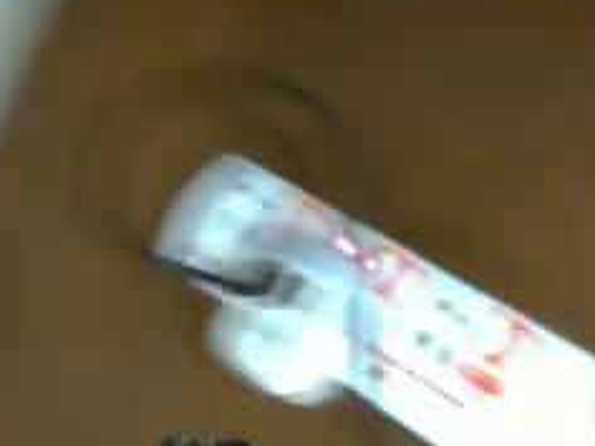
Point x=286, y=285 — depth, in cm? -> approximately 40.8 cm
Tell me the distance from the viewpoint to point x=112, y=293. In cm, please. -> approximately 49.8 cm
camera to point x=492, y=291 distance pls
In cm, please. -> approximately 40.6 cm
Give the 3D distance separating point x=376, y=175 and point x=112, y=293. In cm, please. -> approximately 18.0 cm
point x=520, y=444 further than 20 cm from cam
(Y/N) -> Y
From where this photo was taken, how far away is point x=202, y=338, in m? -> approximately 0.468 m
